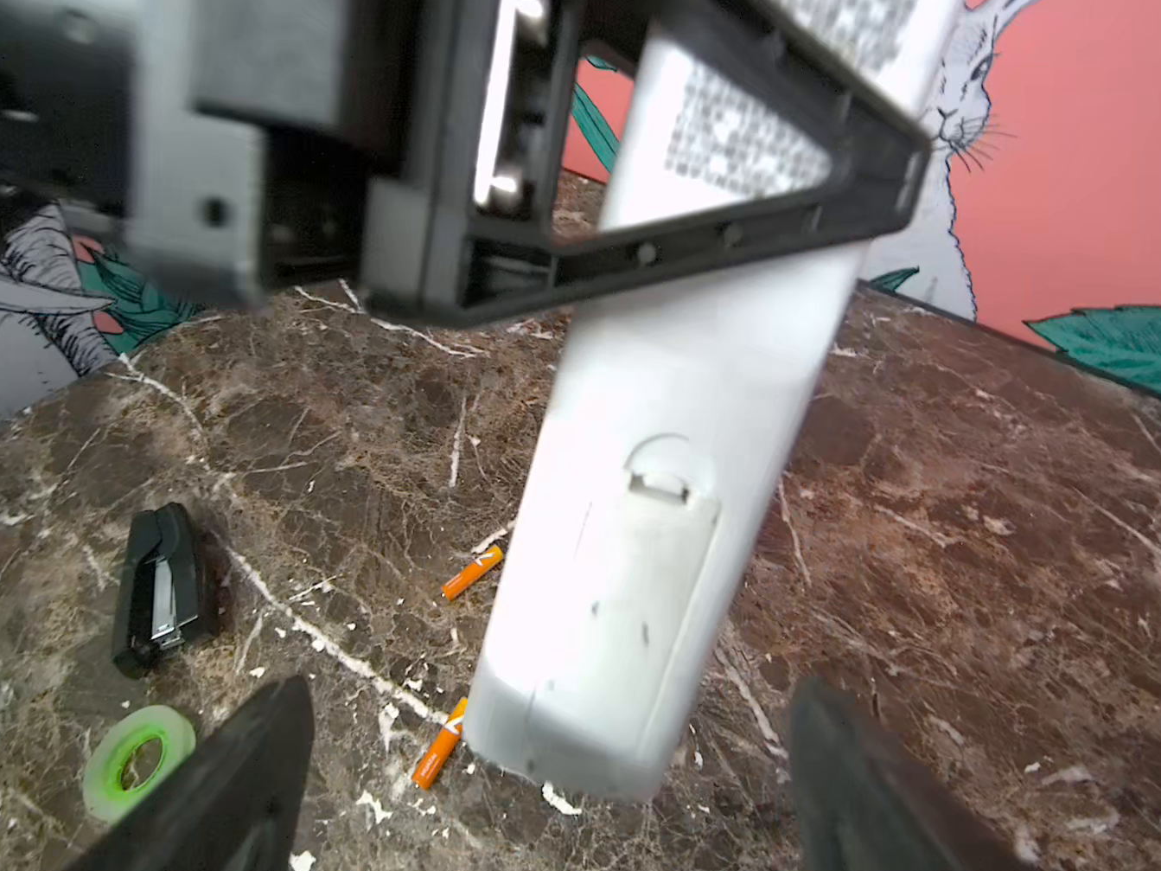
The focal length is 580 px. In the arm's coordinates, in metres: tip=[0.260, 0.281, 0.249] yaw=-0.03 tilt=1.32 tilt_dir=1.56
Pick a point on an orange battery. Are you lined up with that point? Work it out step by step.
Orange battery: pixel (426, 778)
Going straight down, the gripper lands at: (553, 801)
Offset right in the picture ≈ -0.075 m
Offset up in the picture ≈ 0.061 m
Picture right, in the arm's axes = (cos(yaw), sin(yaw)) = (cos(-0.03), sin(-0.03)) = (1.000, -0.030)
Picture up, in the arm's axes = (-sin(yaw), cos(yaw)) = (0.030, 1.000)
Move = offset right × picture right + offset up × picture up = -0.075 × (1.000, -0.030) + 0.061 × (0.030, 1.000) = (-0.073, 0.063) m
Goal = tip + move = (0.260, 0.281) + (-0.073, 0.063) = (0.187, 0.344) m
Distance to move = √((-0.073)² + 0.063²) = 0.096 m
Lined up (within 0.02 m)? 0.096 ≥ 0.02, so no
